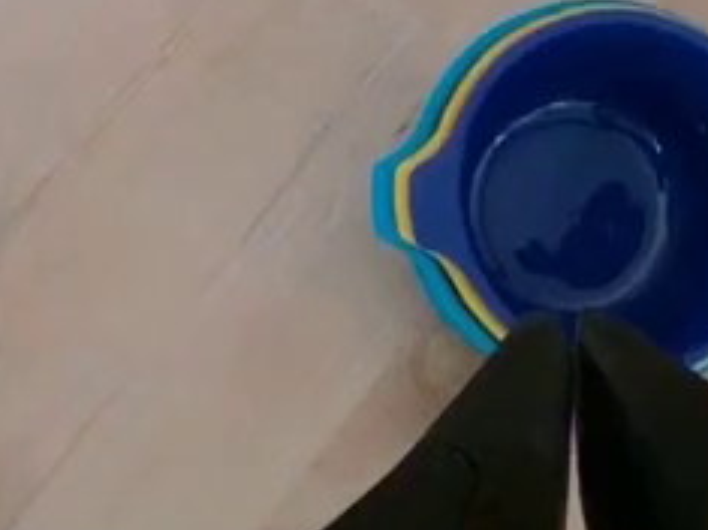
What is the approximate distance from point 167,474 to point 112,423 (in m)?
0.018

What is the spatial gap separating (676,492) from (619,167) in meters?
0.187

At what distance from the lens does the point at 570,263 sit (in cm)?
24.3

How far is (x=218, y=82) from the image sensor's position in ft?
0.821

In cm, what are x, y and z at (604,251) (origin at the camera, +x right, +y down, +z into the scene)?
(6.4, -0.3, 24.3)

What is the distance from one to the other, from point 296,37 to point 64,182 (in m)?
0.067

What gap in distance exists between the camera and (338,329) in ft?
0.818

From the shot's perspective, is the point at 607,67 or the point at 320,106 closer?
the point at 607,67

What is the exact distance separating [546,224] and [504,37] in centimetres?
6.1

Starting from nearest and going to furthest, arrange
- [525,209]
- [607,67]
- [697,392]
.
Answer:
[697,392]
[607,67]
[525,209]

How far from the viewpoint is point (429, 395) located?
251 millimetres

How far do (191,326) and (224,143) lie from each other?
1.82 inches

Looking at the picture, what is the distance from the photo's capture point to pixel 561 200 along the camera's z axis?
0.797 ft

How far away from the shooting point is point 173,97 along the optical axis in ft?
0.818

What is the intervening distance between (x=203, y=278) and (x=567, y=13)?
11.0 cm

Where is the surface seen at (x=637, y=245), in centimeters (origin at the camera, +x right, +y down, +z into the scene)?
(7.2, -0.5, 24.2)

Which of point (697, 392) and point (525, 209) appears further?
point (525, 209)

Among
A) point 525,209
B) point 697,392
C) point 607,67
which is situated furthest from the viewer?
point 525,209

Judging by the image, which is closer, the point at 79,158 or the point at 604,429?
the point at 604,429

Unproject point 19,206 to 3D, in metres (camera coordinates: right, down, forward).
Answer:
(-0.079, -0.015, 0.245)

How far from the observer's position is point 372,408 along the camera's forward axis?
24.9 centimetres

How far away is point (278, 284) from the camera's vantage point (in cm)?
24.9

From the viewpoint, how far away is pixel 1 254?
0.244 meters
